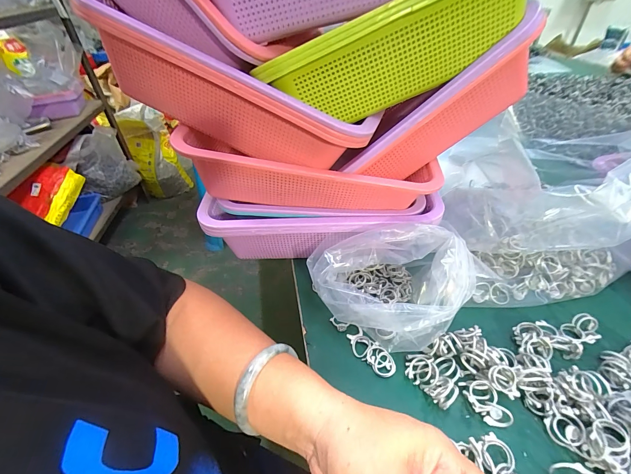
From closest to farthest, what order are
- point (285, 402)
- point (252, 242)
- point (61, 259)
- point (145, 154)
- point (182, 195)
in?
point (61, 259) < point (285, 402) < point (252, 242) < point (145, 154) < point (182, 195)

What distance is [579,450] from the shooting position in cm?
24.1

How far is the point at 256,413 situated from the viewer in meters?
0.219

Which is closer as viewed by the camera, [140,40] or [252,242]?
[140,40]

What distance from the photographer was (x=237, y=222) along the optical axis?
13.89 inches

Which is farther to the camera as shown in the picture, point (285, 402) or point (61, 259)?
point (285, 402)

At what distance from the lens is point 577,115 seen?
2.324ft

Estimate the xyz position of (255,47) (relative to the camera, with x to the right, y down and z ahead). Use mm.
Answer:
(-50, -158, 253)

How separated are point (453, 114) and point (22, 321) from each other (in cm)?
36.5

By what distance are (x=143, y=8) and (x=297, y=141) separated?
0.175 m

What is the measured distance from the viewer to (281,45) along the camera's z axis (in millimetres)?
280

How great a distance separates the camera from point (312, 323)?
0.352m

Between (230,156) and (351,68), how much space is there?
14.6 centimetres

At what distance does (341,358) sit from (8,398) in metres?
0.254

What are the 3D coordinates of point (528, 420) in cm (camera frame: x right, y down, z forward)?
(19.0, 16.4, 27.1)

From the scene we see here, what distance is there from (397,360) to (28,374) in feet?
0.927

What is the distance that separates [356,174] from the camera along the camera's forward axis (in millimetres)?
315

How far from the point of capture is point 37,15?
3.312ft

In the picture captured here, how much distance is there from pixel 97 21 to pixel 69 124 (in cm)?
128.0

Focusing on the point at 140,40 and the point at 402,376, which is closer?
the point at 140,40

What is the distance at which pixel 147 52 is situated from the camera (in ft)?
0.885

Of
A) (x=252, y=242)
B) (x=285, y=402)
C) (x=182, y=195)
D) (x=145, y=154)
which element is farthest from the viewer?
(x=182, y=195)

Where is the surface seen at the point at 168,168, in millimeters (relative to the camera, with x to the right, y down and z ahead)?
(-833, -388, 1713)
